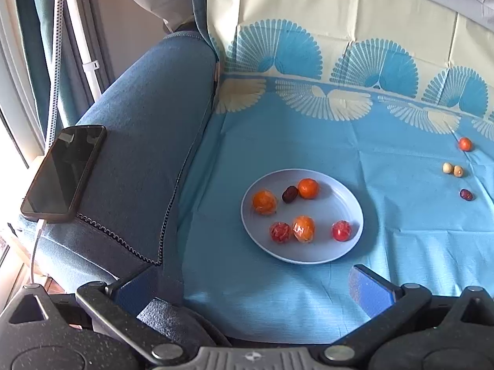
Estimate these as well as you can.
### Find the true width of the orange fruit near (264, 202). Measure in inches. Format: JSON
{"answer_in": 1.5}

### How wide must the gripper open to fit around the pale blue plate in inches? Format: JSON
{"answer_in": 7.7}

